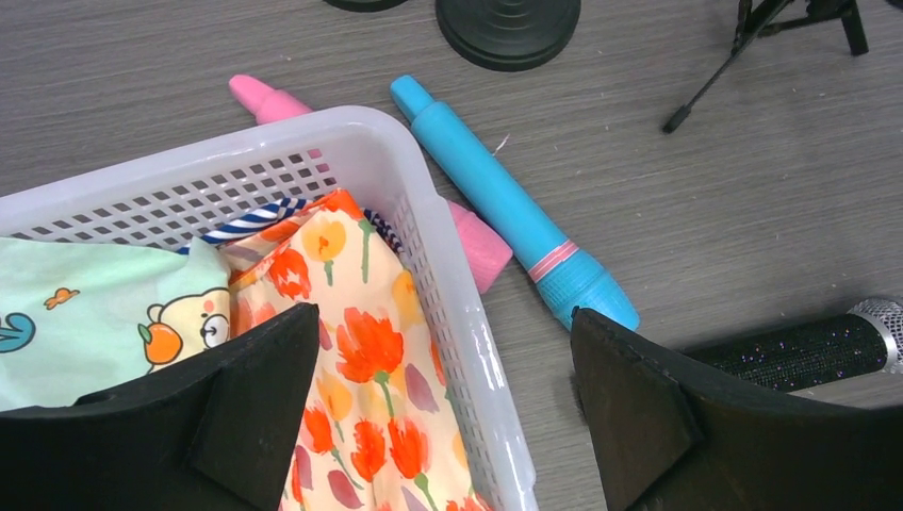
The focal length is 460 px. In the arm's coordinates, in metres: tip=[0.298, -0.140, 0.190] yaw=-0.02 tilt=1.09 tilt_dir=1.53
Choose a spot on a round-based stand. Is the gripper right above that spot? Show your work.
Round-based stand: pixel (509, 34)
Where the gripper would land: (441, 330)
Offset right in the image: about 0.051 m
Offset up in the image: about 0.221 m
Image right, in the arm's axes = (cos(yaw), sin(yaw)) = (cos(-0.02), sin(-0.02)) = (1.000, -0.020)
Image up, in the arm's axes = (-sin(yaw), cos(yaw)) = (0.020, 1.000)
Move = offset right * image right + offset up * image up = 0.051 * (1.000, -0.020) + 0.221 * (0.020, 1.000) = (0.055, 0.220) m
New position = tip + move = (0.298, -0.140) + (0.055, 0.220) = (0.353, 0.080) m
Distance to move = sqrt(0.055^2 + 0.220^2) = 0.227 m
Lined up (within 0.02 m)? 0.227 >= 0.02, so no
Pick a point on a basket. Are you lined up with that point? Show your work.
Basket: pixel (151, 201)
Where the gripper would land: (441, 330)
Offset right in the image: about -0.152 m
Offset up in the image: about 0.067 m
Image right, in the arm's axes = (cos(yaw), sin(yaw)) = (cos(-0.02), sin(-0.02)) = (1.000, -0.020)
Image up, in the arm's axes = (-sin(yaw), cos(yaw)) = (0.020, 1.000)
Move = offset right * image right + offset up * image up = -0.152 * (1.000, -0.020) + 0.067 * (0.020, 1.000) = (-0.151, 0.070) m
New position = tip + move = (0.298, -0.140) + (-0.151, 0.070) = (0.147, -0.070) m
Distance to move = sqrt((-0.151)^2 + 0.070^2) = 0.166 m
Lined up (within 0.02 m)? 0.166 >= 0.02, so no
